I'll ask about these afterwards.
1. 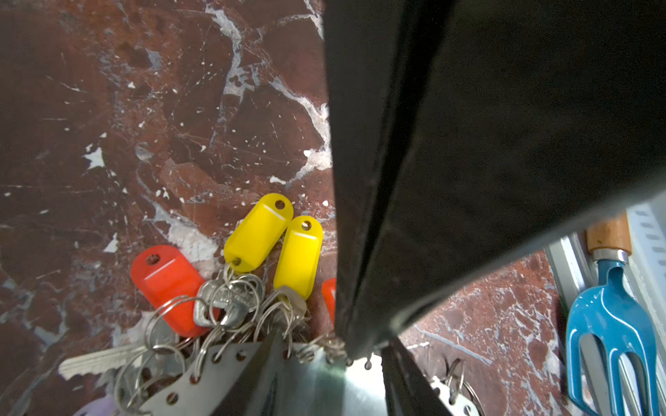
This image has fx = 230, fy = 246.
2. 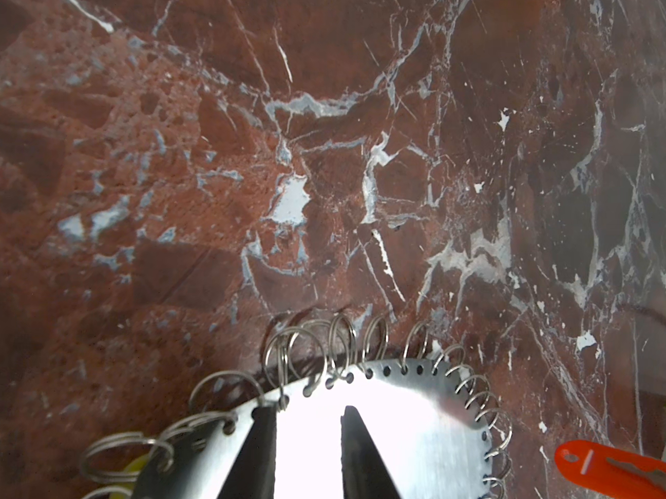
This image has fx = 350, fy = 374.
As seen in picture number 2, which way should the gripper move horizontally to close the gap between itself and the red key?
right
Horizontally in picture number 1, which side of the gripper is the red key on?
left
